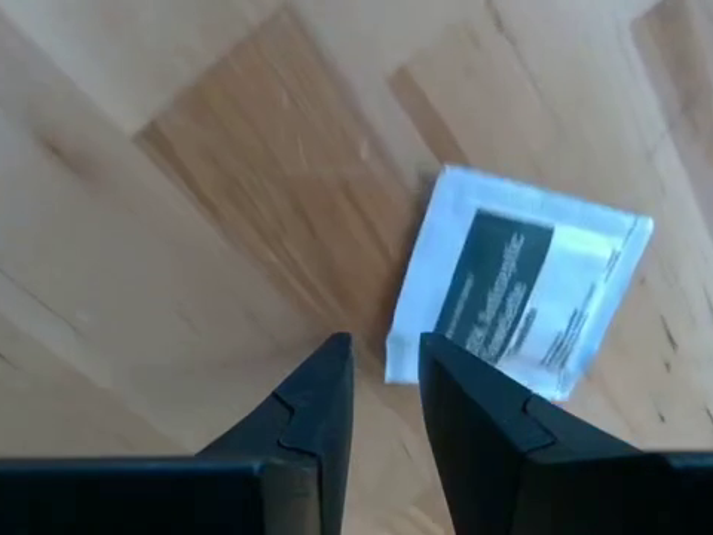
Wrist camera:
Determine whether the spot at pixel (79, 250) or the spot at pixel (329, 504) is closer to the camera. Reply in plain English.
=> In this photo, of the spot at pixel (79, 250) and the spot at pixel (329, 504), the one closer to the camera is the spot at pixel (329, 504).
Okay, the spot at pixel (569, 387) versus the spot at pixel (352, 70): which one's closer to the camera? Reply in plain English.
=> Of the spot at pixel (352, 70) and the spot at pixel (569, 387), the one nearer the lens is the spot at pixel (352, 70).
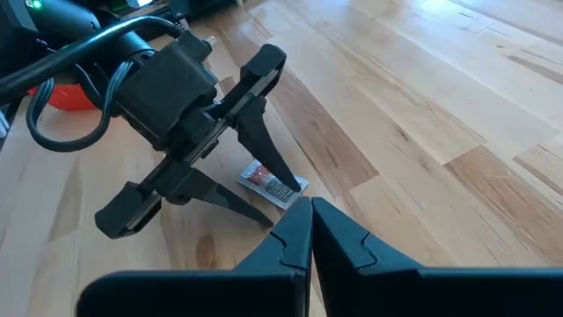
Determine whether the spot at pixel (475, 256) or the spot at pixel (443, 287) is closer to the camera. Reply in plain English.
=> In this photo, of the spot at pixel (475, 256) and the spot at pixel (443, 287), the one closer to the camera is the spot at pixel (443, 287).
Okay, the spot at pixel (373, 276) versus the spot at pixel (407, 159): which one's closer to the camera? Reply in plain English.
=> Of the spot at pixel (407, 159) and the spot at pixel (373, 276), the one nearer the lens is the spot at pixel (373, 276).
